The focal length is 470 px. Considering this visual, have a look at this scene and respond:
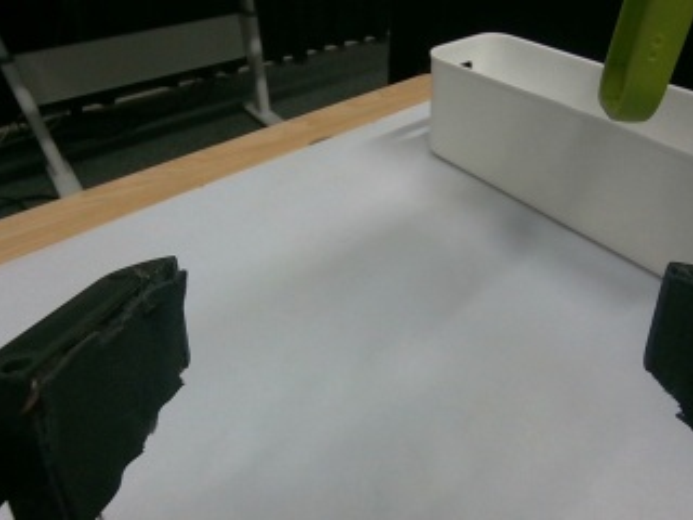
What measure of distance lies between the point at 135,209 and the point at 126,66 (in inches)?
55.25

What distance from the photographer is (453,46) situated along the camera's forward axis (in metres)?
0.42

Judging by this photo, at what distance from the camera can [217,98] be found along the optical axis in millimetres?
2114

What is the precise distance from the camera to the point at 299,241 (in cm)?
36.2

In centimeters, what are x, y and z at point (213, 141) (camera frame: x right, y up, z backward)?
(-51.3, 45.7, -185.2)

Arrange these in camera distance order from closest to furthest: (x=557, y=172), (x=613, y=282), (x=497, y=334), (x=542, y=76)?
(x=497, y=334) < (x=613, y=282) < (x=557, y=172) < (x=542, y=76)

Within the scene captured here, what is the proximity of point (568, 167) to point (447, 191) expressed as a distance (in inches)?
4.08

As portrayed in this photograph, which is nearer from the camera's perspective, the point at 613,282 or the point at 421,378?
the point at 421,378

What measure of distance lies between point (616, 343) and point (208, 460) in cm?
24.5

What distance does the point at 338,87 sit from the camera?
7.337 feet

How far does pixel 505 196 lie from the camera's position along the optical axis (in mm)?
401

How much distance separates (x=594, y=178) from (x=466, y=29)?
1.15 m

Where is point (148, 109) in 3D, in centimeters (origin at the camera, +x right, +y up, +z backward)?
(-83.6, 63.7, -203.4)

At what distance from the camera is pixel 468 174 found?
16.82 inches

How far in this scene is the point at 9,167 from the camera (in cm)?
171.0

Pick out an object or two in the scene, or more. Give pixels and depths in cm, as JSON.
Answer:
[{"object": "white bin", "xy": [616, 163], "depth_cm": 30.4}]

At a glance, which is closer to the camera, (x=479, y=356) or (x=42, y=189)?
(x=479, y=356)

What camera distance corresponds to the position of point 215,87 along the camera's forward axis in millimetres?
2196
